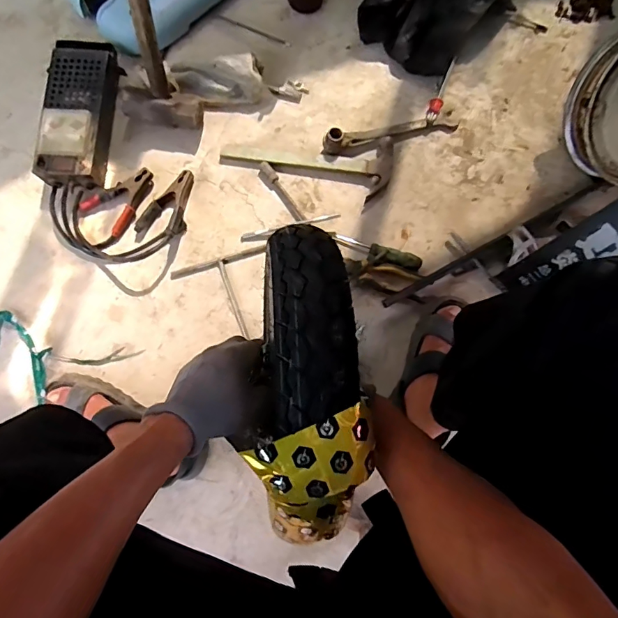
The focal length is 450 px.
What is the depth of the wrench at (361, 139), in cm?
86.4
